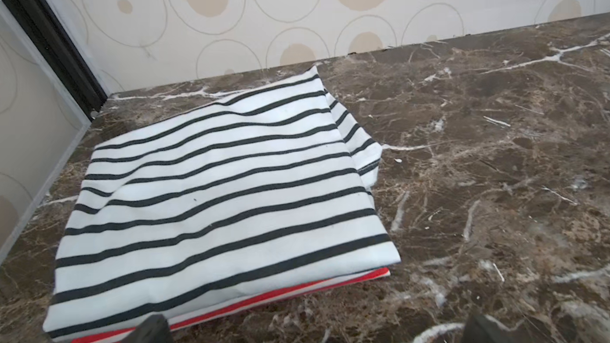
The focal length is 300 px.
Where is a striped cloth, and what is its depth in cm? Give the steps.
Pixel: (223, 218)
Endpoints: (59, 245), (378, 163)
Size in the image = √((378 − 59)² + (245 − 163)²) = 329 px
Actual size ≈ 21.7 cm
Distance from the camera = focal length × actual size / size in the image = 300 × 21.7 / 329 = 19.8 cm
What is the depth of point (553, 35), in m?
0.422
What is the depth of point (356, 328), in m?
0.190
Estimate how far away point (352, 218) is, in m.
0.180
